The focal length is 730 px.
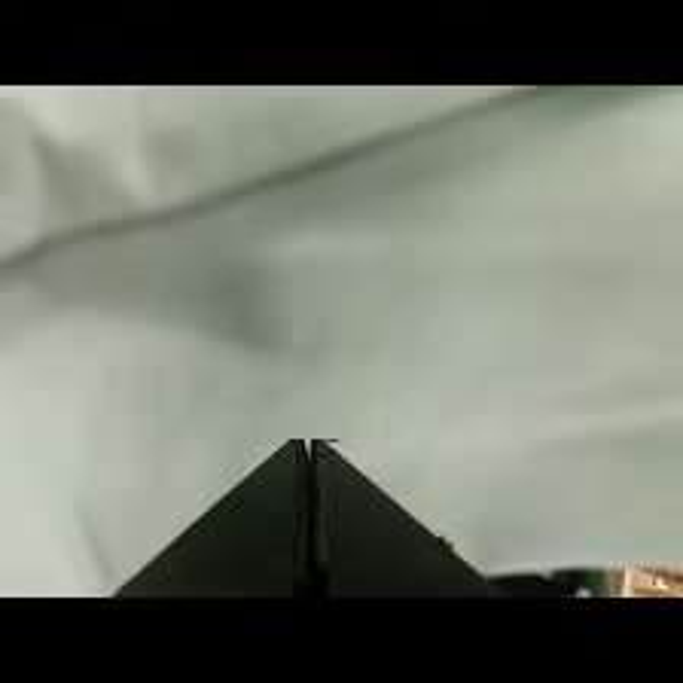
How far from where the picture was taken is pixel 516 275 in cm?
34.2

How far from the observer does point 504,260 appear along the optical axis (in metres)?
0.340
